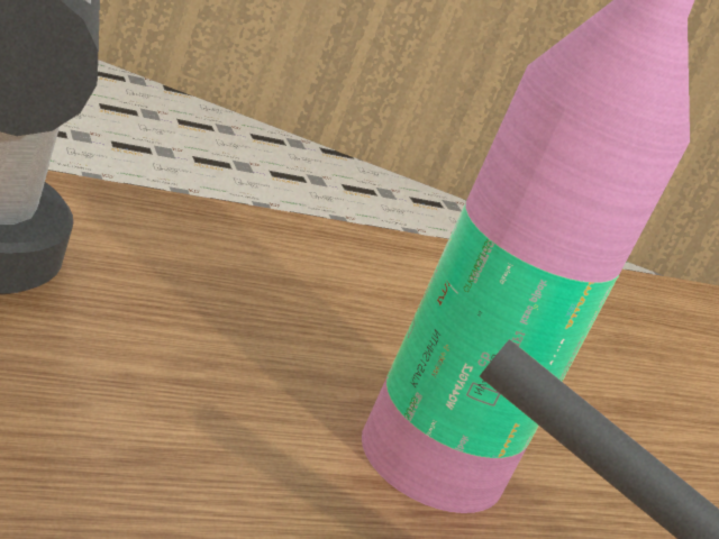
Query: Could you estimate how far the surface at (436, 403) is from the camera, in centimeters?
Result: 64
Query: What is the distance between the camera and the surface at (20, 273), in centimeters?
Result: 69
Query: what is distance of the surface at (554, 48) to the camera
In centimeters, please.
Result: 59
Query: Range to the surface at (51, 24), in centimeters?
Result: 62
Query: how far away is the surface at (554, 48) from the surface at (111, 451)
In centimeters, please.
Result: 30
